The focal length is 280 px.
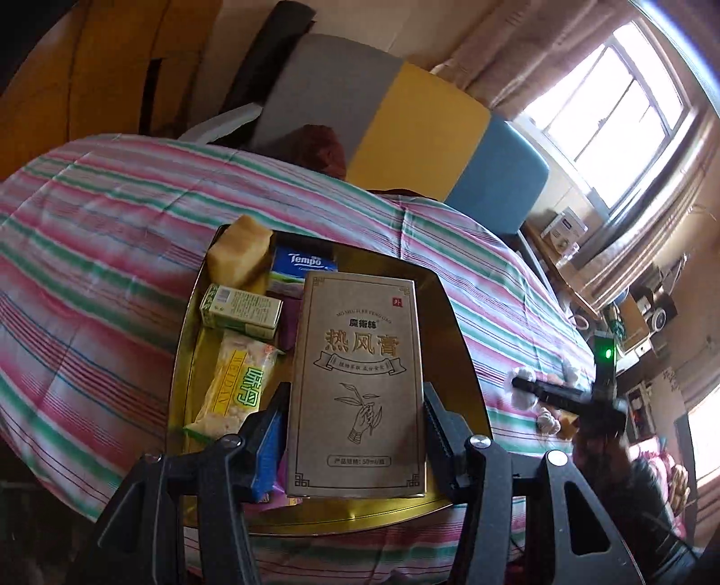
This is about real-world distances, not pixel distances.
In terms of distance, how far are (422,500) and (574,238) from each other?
1.449 meters

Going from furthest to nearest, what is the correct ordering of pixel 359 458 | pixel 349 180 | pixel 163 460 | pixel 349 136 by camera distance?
pixel 349 180 → pixel 349 136 → pixel 359 458 → pixel 163 460

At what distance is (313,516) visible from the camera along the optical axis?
0.585ft

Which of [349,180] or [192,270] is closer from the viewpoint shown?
[192,270]

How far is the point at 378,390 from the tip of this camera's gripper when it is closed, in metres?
0.029

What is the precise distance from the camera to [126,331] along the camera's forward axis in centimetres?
19.7

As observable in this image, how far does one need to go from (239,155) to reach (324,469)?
0.524m

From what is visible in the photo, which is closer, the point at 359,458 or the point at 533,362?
the point at 359,458

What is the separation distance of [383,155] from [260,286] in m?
0.812

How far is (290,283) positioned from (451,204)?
35.74 inches

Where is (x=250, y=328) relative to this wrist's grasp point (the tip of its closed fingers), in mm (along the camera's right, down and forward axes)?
(-90, -22, 100)

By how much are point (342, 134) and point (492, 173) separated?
0.578 m

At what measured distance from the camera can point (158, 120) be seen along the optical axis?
707 millimetres

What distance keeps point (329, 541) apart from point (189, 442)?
0.453 feet

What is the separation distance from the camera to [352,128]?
79.7 cm

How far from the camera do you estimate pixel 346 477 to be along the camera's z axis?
87 millimetres

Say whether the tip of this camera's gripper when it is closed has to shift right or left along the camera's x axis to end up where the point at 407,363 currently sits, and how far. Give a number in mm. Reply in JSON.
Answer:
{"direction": "right", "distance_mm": 22}

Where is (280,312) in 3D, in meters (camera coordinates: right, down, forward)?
(-0.069, -0.001, 0.254)

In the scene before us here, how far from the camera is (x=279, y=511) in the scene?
0.171 m

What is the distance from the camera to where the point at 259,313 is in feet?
0.761

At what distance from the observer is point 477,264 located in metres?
0.531

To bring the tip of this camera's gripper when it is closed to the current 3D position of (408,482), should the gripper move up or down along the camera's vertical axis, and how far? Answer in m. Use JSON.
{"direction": "down", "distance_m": 0.028}

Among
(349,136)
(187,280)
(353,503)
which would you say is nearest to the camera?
(353,503)

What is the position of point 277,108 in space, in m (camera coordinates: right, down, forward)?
(-0.265, -0.718, 0.746)

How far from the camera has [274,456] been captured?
8.2 centimetres

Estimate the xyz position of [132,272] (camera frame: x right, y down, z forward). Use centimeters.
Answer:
(-24.5, -4.6, 23.1)

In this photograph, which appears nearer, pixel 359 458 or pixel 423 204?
pixel 359 458
